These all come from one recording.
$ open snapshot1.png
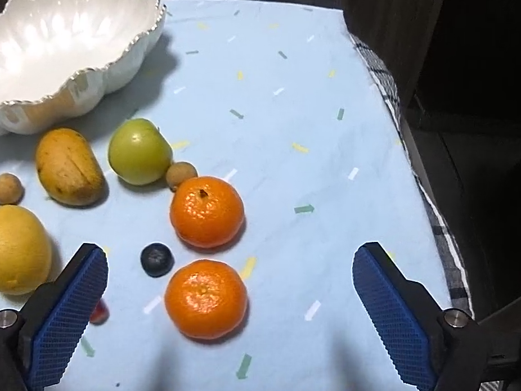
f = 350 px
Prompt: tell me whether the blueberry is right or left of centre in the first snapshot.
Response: left

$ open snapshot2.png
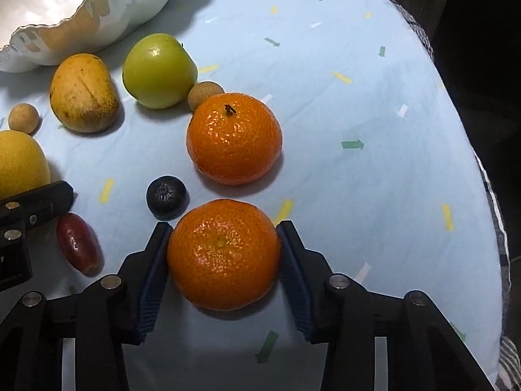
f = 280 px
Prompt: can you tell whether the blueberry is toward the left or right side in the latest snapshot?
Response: left

